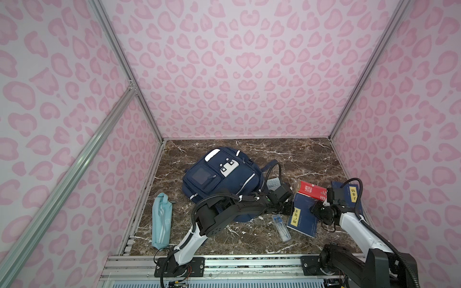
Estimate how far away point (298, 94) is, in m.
1.024
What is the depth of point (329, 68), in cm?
91.6
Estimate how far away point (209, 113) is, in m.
1.116
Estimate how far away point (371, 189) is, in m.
0.935
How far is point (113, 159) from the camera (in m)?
0.836
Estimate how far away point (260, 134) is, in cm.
125.2
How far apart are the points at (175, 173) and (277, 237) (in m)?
0.657
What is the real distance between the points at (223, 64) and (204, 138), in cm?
51.3
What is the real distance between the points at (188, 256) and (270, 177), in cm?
58.9
